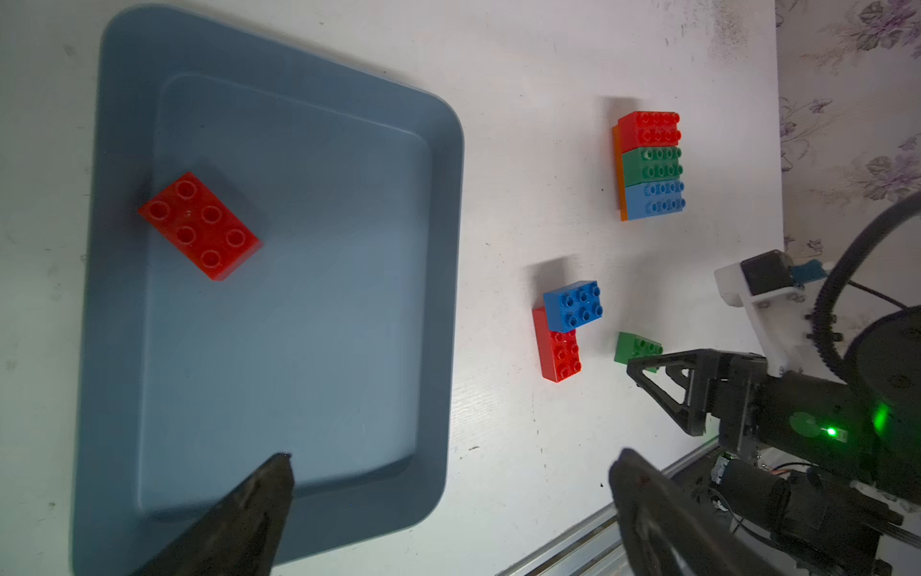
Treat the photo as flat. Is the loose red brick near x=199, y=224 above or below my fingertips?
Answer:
above
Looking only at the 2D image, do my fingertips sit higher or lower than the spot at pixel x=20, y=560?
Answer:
higher
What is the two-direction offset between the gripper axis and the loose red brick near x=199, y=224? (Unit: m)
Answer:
left 0.140 m, up 0.035 m
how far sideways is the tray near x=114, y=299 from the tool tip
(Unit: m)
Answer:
left 0.170 m
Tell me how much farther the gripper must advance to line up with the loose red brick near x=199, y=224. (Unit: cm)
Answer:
about 10.9 cm
